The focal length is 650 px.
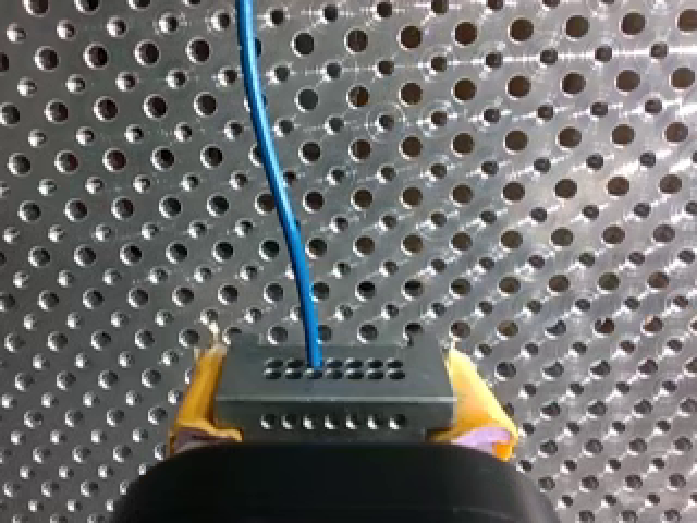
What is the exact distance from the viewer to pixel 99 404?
0.304 metres

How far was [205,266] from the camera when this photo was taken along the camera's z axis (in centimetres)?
28.1

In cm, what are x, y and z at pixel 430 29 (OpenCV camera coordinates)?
(3.0, -8.6, 24.8)

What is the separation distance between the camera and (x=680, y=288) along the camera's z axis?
0.279 m

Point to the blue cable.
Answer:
[284, 197]

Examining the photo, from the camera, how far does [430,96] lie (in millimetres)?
255

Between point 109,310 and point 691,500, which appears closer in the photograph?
point 109,310

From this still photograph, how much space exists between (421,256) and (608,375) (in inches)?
3.94

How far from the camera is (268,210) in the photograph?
0.900 feet

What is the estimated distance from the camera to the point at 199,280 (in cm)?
28.2

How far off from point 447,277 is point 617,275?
70mm

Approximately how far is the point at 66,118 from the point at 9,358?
0.115m

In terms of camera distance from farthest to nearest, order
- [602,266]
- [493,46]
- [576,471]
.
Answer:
[576,471] > [602,266] > [493,46]

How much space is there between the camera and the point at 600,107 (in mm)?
258

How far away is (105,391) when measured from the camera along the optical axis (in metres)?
0.301

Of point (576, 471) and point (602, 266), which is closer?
point (602, 266)

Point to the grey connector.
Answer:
(334, 384)

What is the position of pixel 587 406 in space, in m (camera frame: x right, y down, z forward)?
(0.107, 0.065, 0.297)

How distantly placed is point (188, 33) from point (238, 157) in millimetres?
49
